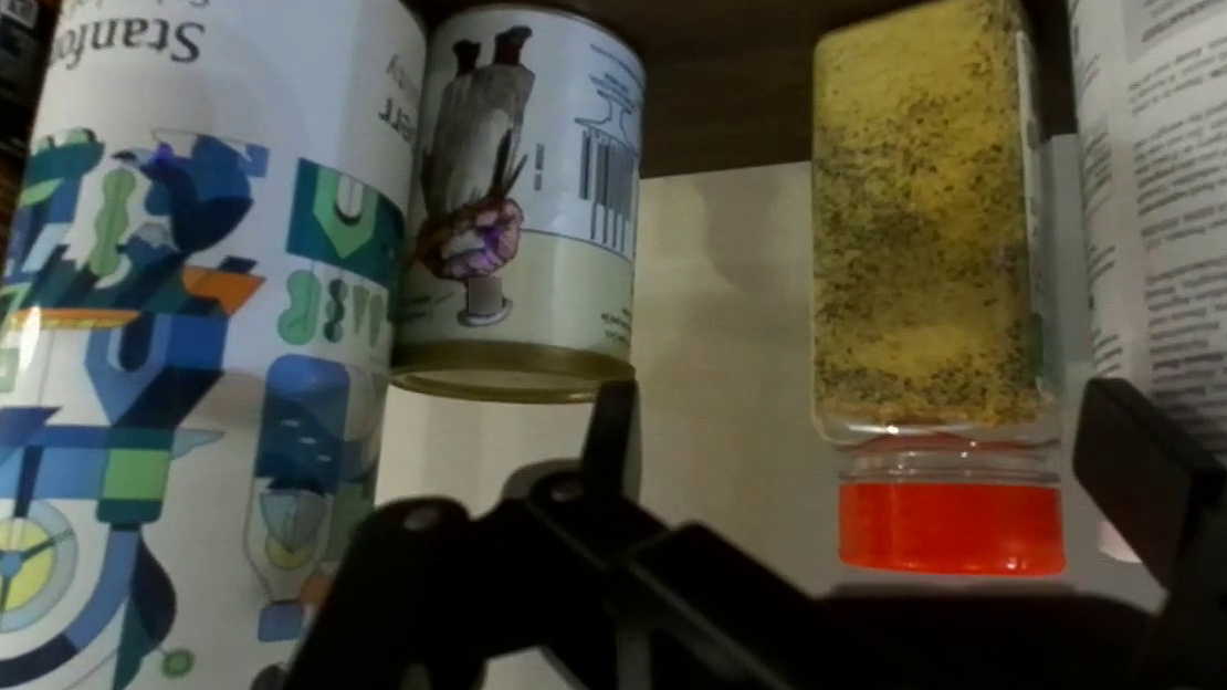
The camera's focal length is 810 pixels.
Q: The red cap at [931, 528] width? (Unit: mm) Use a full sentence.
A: To fit around the red cap at [931, 528], the fingers should spread 20 mm.
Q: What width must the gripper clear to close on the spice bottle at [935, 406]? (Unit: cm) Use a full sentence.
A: For the spice bottle at [935, 406], the width is 5.5 cm.
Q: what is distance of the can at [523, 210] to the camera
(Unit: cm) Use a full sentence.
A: The z-distance from the camera to the can at [523, 210] is 21.2 cm.
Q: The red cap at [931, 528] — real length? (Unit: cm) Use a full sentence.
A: Taking its longest dimension, the red cap at [931, 528] measures about 5.2 cm.
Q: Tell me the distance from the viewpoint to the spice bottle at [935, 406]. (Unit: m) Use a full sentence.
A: In camera coordinates, the spice bottle at [935, 406] has a depth of 0.189 m.
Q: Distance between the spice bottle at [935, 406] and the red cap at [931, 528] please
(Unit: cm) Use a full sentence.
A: The real-world distance between the spice bottle at [935, 406] and the red cap at [931, 528] is approximately 2.8 cm.
